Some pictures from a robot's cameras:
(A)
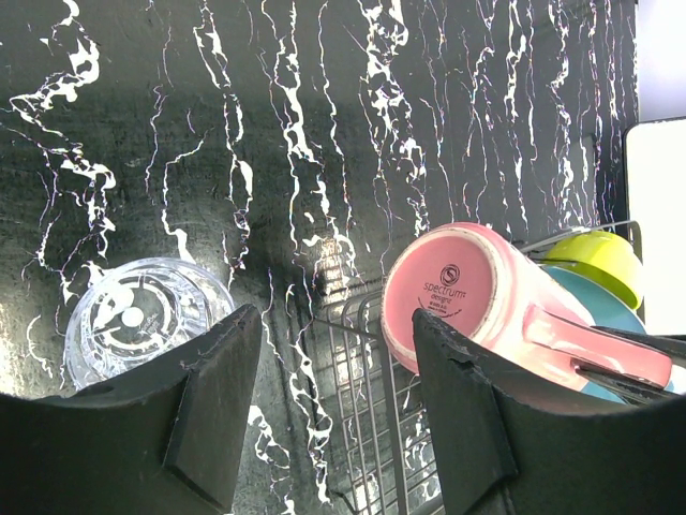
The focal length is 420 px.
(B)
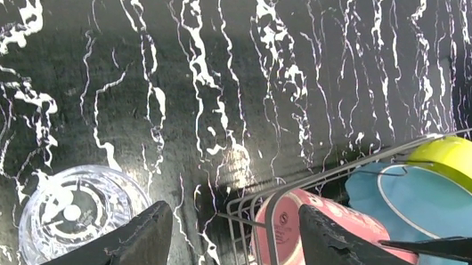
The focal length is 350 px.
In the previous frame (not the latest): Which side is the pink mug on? Right.
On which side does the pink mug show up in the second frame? Right.
